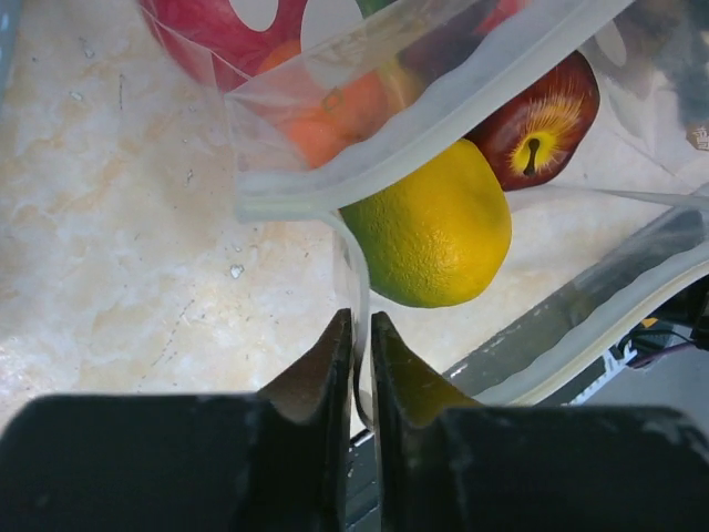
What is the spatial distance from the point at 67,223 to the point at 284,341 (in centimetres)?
15.0

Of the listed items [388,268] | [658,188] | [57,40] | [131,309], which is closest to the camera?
[388,268]

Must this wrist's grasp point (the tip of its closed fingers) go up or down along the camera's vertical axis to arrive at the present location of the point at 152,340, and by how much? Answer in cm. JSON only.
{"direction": "down", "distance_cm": 2.7}

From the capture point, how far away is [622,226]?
423mm

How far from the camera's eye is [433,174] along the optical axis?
145 mm

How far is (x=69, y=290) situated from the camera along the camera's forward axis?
0.808 ft

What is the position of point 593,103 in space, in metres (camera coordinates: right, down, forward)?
(0.104, -0.073, 0.191)

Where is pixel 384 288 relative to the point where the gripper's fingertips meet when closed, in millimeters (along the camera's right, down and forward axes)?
(8, -11, 10)

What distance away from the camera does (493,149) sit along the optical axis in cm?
18.7

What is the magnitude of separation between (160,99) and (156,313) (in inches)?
5.01

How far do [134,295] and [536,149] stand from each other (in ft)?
0.778

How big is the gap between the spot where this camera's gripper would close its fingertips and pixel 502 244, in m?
0.057

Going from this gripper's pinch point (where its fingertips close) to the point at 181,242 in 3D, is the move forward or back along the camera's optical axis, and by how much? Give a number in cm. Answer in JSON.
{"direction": "forward", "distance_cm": 11.6}

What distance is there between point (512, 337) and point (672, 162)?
0.251 m

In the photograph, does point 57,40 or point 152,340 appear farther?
point 152,340

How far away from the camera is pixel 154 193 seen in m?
0.254

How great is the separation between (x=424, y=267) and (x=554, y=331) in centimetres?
31.6

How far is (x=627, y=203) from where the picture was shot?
16.52 inches

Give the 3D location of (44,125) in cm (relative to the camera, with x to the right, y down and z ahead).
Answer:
(-16.7, -7.5, 22.7)

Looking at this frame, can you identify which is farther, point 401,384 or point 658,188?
point 658,188

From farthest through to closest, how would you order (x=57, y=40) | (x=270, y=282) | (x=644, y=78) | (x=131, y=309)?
(x=644, y=78), (x=270, y=282), (x=131, y=309), (x=57, y=40)

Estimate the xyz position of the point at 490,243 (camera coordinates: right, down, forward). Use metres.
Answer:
(0.045, -0.008, 0.149)

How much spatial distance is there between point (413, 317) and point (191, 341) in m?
0.166

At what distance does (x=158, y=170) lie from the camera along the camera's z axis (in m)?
0.253

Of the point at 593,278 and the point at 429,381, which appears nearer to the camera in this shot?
the point at 429,381

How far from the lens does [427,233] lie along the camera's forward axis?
0.143 meters

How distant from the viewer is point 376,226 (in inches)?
5.83
